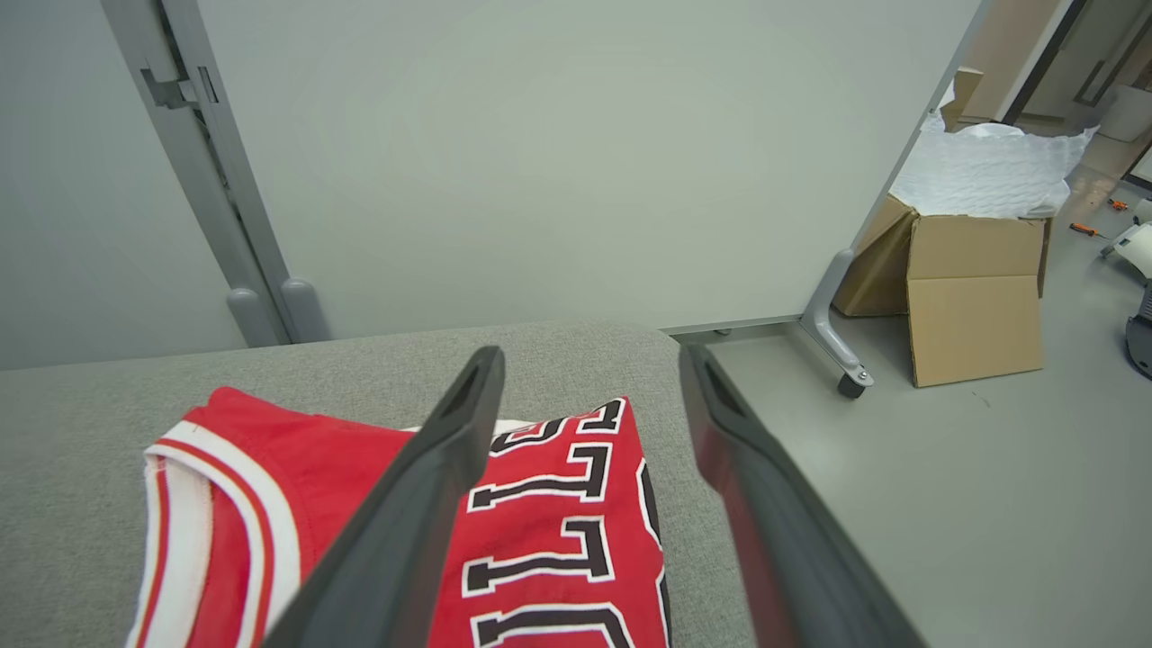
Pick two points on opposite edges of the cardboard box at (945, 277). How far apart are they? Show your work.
Real span ≈ 36.3 cm
Endpoints: (930, 384), (954, 215)
Span in the image = sqrt((954 - 930)^2 + (384 - 215)^2) = 171 px
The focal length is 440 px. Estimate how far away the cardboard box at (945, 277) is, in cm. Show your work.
Depth = focal length * real span / span in the image = 440 * 36.3 / 171 = 93.4 cm
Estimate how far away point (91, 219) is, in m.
0.438
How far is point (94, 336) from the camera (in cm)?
51.6
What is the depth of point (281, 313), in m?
0.585
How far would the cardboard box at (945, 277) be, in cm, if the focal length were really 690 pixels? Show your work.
Depth = focal length * real span / span in the image = 690 * 36.3 / 171 = 146.5 cm
